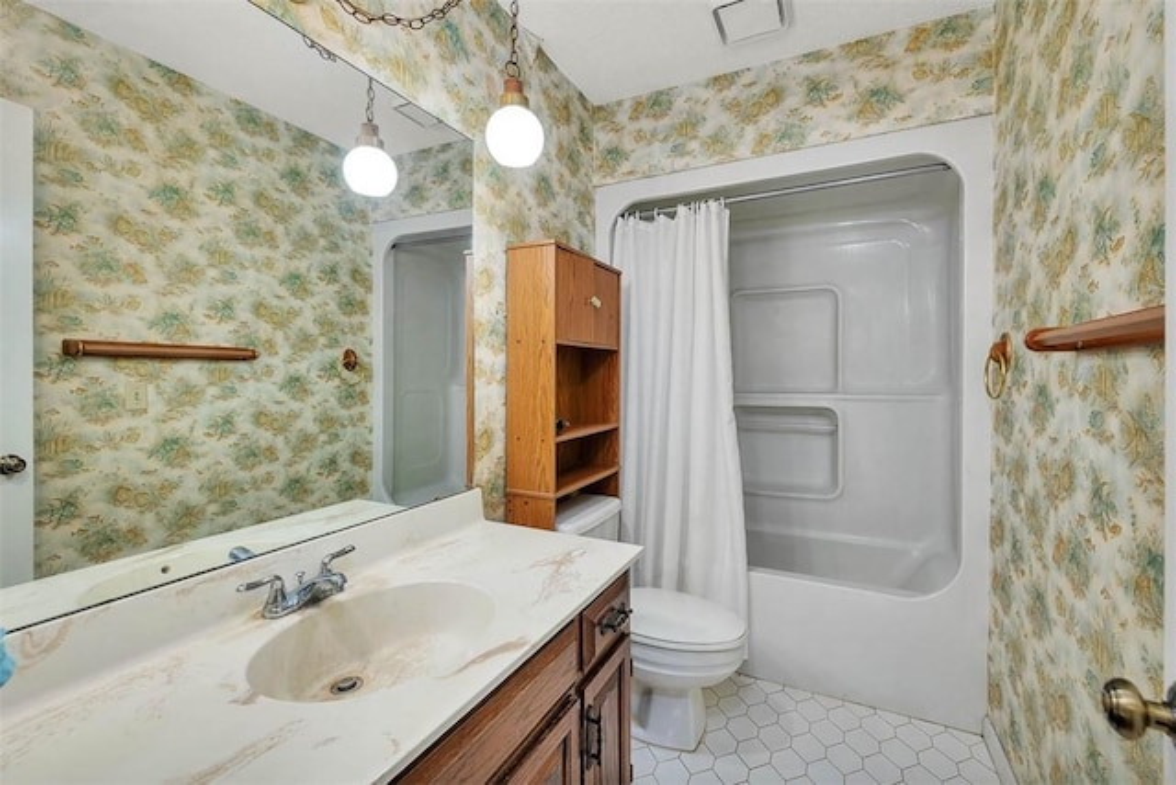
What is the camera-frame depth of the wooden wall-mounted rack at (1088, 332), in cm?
76.6
